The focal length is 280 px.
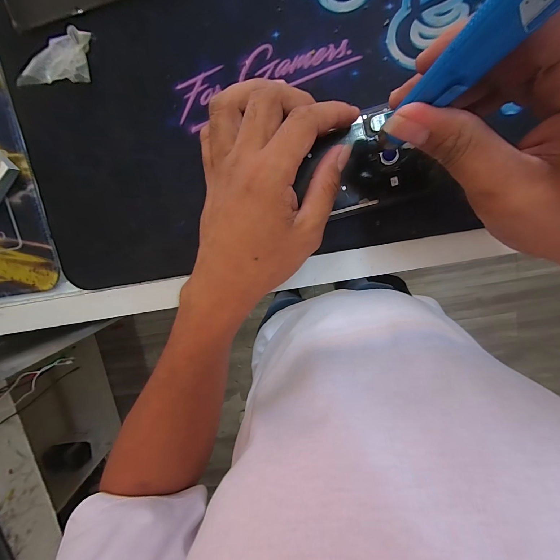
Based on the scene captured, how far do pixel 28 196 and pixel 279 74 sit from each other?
0.232 m

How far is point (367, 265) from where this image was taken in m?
0.237

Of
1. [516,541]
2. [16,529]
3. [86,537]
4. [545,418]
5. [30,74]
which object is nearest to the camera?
[516,541]

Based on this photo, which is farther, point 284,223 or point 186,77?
point 186,77

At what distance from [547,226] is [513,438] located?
0.103 metres

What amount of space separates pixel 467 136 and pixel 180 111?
202 millimetres

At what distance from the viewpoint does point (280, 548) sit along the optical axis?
12.5 cm

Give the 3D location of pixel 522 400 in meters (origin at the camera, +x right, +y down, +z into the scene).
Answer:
(0.140, 0.070, 0.163)

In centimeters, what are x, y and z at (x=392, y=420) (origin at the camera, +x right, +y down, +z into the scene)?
(6.8, 8.4, 16.8)

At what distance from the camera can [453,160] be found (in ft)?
0.444

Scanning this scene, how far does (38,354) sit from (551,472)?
44.26 inches

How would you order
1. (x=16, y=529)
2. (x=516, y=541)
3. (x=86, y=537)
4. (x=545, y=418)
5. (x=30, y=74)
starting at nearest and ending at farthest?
(x=516, y=541)
(x=545, y=418)
(x=30, y=74)
(x=86, y=537)
(x=16, y=529)

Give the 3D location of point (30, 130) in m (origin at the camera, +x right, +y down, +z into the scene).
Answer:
(-0.204, -0.122, 0.229)

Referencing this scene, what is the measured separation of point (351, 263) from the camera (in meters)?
0.239

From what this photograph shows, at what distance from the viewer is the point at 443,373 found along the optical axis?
19.5 cm

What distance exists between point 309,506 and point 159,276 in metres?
0.203

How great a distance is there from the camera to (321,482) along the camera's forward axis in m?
0.141

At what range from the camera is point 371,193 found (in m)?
0.219

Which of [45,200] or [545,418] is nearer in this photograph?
[545,418]

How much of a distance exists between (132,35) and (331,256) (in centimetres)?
22.8

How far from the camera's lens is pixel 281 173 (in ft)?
0.541

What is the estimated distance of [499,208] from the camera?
12.8cm
